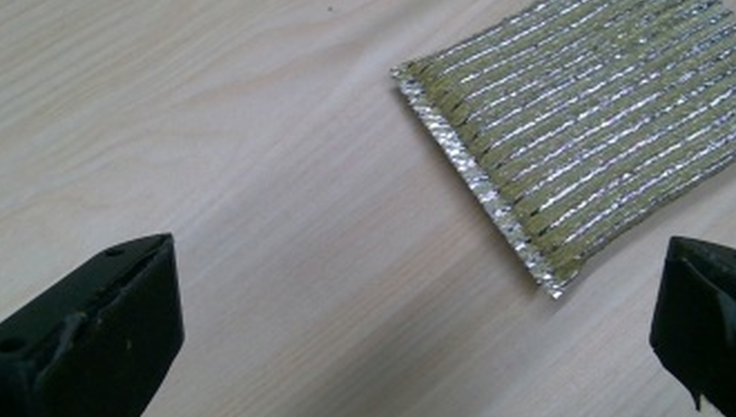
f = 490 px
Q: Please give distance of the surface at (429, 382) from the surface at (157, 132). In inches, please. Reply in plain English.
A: Straight-line distance, the surface at (429, 382) to the surface at (157, 132): 5.2 inches.
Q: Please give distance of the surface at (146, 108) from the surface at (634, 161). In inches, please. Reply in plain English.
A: Straight-line distance, the surface at (146, 108) to the surface at (634, 161): 7.1 inches.
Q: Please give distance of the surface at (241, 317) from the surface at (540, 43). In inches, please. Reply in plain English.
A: Straight-line distance, the surface at (241, 317) to the surface at (540, 43): 5.9 inches.
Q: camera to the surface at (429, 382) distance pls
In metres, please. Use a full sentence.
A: In camera coordinates, the surface at (429, 382) has a depth of 0.153 metres.
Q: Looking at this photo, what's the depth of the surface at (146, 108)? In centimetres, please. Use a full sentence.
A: The estimated depth of the surface at (146, 108) from the camera is 18.2 centimetres.
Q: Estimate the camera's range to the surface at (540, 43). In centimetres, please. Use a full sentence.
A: In this image, the depth of the surface at (540, 43) is roughly 18.7 centimetres.
